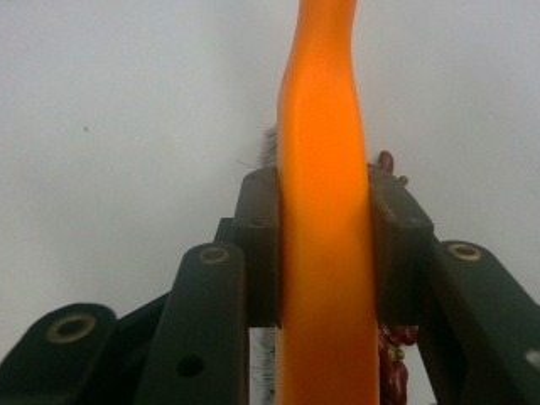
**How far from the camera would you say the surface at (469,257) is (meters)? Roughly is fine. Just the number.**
0.07

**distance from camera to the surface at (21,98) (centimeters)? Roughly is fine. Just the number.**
19

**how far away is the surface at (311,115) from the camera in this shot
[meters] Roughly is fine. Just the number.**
0.08

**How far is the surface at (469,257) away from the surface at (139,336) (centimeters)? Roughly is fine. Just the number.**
6

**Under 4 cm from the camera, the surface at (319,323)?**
No

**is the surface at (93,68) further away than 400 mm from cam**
No

